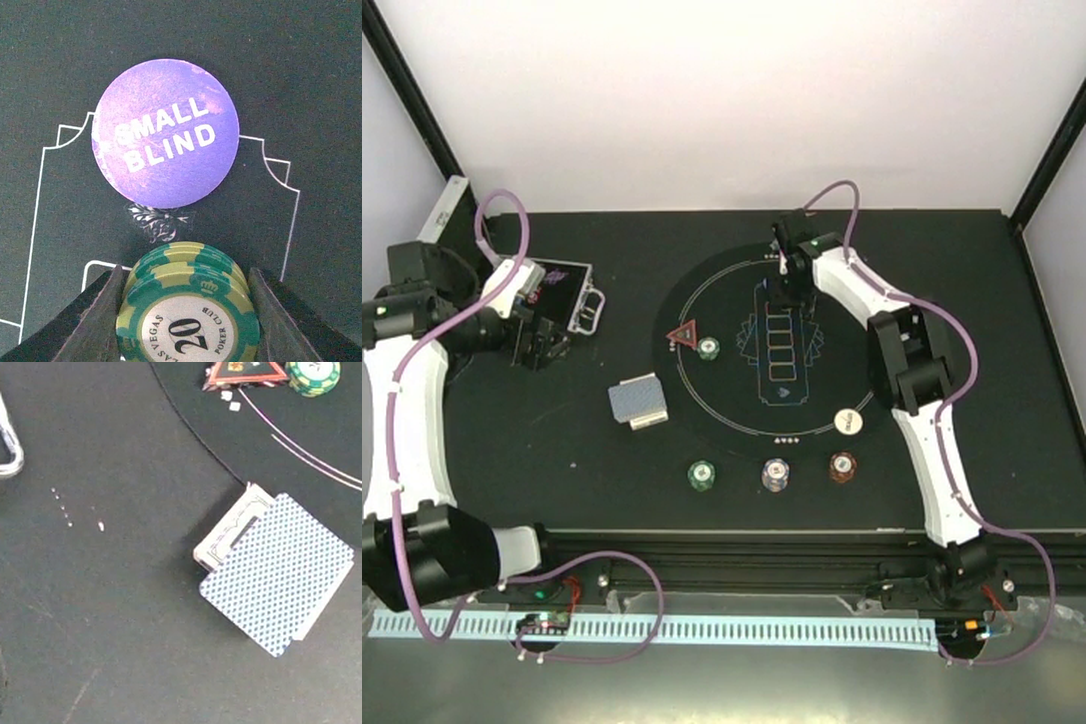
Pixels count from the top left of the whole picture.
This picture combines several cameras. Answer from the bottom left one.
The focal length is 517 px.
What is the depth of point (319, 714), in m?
0.339
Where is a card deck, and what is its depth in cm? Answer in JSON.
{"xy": [278, 571], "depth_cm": 32.5}
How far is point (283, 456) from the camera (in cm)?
38.9
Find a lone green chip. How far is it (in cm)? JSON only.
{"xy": [314, 367], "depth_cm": 39.7}
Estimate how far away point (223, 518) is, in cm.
35.1
